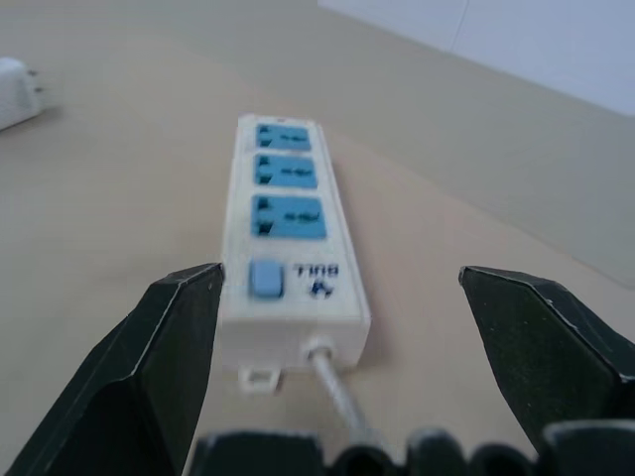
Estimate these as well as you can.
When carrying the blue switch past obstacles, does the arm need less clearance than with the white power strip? yes
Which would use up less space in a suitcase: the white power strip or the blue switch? the blue switch
